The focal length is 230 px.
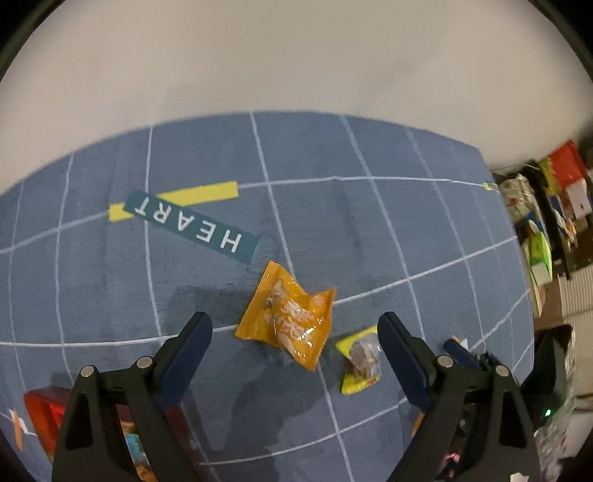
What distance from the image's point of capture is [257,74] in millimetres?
192

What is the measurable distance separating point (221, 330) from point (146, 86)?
0.258 meters

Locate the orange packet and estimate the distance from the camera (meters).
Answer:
[287, 321], 0.162 meters

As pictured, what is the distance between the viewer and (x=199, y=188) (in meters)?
0.201

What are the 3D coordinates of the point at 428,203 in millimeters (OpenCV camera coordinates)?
(184, -68, 272)

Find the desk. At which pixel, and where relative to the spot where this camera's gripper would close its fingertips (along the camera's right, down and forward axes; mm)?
(371,230), offset (81, -58, 103)

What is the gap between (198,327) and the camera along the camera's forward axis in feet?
0.298

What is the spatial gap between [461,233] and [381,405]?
10.29 inches

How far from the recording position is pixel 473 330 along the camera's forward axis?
0.235m

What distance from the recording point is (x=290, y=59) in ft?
0.592

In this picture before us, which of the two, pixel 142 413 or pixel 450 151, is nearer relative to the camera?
pixel 142 413

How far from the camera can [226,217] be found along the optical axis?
7.89 inches

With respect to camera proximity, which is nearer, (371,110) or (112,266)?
(112,266)

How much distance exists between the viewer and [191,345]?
0.082 meters

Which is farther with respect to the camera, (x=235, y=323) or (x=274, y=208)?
(x=274, y=208)

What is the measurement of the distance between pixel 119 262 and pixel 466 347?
41.1cm

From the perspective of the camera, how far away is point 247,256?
19.5cm

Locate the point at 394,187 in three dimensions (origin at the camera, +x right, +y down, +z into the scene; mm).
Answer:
(126, -82, 262)

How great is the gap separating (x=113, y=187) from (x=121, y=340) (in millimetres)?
155
